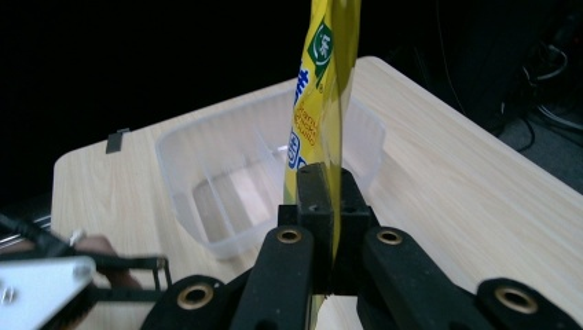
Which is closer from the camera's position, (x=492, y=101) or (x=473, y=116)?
(x=492, y=101)

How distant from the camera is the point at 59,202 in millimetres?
395

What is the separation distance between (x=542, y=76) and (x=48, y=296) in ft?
5.59

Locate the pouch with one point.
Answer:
(323,90)

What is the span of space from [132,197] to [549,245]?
50.0 cm

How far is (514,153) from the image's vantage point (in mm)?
414

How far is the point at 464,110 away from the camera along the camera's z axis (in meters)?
1.37

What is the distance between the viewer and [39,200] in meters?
1.16

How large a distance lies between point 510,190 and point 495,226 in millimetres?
64

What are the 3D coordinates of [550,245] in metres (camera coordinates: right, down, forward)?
(0.282, 0.086, 0.322)

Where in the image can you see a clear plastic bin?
(227, 186)

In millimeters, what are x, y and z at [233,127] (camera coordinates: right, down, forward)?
(-74, -50, 382)

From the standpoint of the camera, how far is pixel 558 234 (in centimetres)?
33.0

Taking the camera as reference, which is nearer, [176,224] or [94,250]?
[94,250]

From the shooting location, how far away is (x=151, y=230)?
1.188 feet

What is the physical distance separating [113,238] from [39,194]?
0.86 meters

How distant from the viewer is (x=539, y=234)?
13.04 inches

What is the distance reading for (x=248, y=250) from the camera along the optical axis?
337 mm

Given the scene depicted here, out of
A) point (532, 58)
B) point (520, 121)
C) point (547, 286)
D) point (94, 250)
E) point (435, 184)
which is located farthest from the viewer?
point (520, 121)
